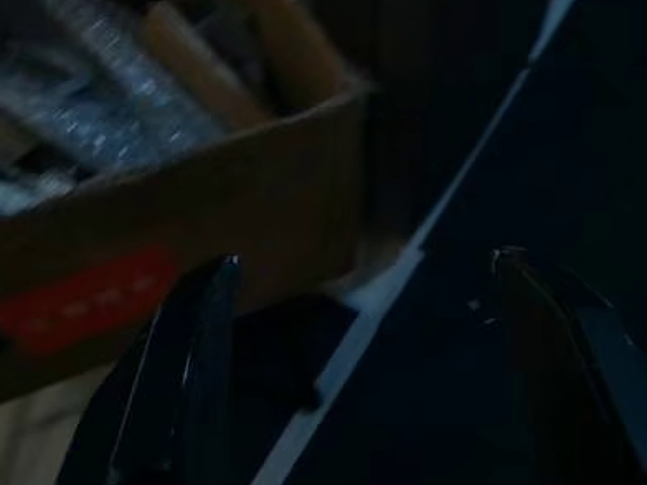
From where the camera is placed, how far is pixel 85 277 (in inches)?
13.25

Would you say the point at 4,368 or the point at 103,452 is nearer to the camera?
the point at 103,452

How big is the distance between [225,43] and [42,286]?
0.223 meters

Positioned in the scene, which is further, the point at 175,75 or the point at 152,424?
the point at 175,75

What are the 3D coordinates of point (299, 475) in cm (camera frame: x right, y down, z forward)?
(-2.8, 26.7, 79.8)

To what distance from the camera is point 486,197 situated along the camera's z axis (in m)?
0.983

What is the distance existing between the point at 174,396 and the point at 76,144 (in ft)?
1.177

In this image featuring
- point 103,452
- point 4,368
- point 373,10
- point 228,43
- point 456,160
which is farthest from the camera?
point 456,160

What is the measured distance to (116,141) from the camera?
1.315 feet

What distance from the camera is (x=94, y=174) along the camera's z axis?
0.398 m

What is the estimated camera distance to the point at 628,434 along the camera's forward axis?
0.071m

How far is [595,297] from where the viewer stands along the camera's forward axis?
9.0 cm

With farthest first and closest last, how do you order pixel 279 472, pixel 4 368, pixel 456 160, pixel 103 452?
pixel 456 160, pixel 279 472, pixel 4 368, pixel 103 452

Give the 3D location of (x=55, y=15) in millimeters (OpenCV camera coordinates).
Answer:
(-173, -146, 419)

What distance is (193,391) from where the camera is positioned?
78 millimetres

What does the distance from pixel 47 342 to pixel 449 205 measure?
0.701 meters

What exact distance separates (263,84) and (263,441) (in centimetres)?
49.7

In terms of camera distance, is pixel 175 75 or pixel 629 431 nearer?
pixel 629 431

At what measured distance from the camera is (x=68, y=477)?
68 millimetres

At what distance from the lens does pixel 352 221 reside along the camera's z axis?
409 mm

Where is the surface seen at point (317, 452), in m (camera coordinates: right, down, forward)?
(-0.007, 0.244, 0.810)

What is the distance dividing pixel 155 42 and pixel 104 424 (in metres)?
0.398

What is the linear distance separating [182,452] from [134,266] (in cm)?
28.5
